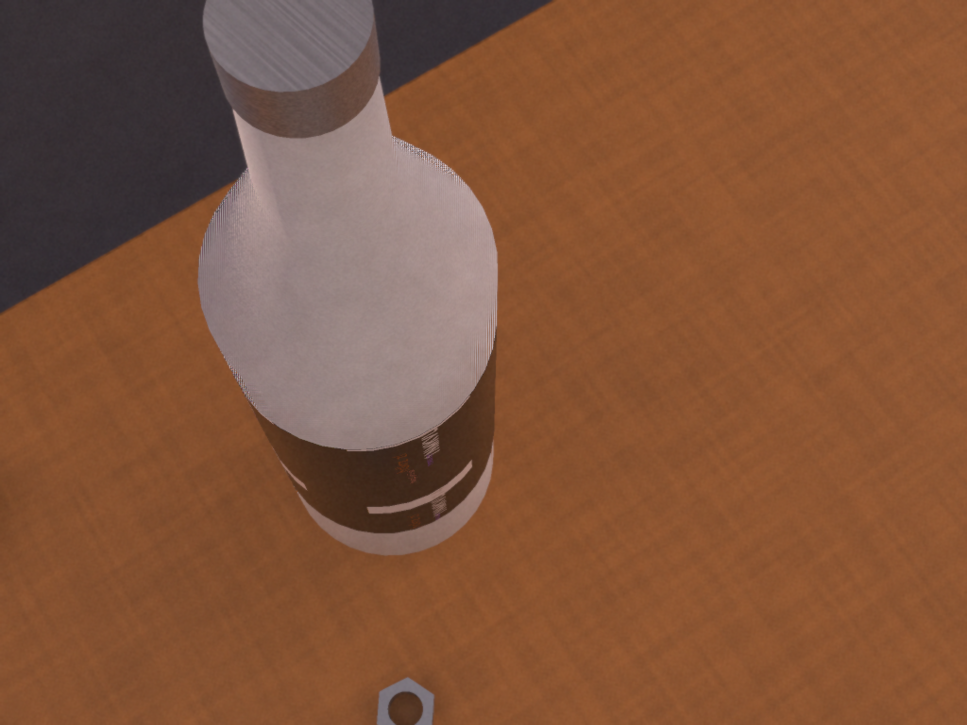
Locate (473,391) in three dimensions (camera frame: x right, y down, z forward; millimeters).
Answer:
(-3, 8, 384)

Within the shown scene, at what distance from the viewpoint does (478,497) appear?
0.512 meters

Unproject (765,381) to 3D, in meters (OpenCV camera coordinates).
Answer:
(0.109, 0.007, 0.542)

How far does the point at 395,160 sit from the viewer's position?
29.8 centimetres

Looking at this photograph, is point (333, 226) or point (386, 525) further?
point (386, 525)

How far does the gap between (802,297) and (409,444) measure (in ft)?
0.751

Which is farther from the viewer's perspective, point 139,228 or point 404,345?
point 139,228

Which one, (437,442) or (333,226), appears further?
(437,442)

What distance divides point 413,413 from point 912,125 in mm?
312

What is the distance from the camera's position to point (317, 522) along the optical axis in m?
0.517

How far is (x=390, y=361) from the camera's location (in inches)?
13.13

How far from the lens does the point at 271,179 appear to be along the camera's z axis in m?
0.280

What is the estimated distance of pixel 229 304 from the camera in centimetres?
33.6

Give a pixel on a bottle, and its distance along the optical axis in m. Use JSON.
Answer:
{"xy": [349, 281], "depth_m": 0.311}

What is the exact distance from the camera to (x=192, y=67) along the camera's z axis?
986 mm

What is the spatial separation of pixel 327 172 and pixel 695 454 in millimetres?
291

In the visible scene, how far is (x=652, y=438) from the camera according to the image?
1.753 ft

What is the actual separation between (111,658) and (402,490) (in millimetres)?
152
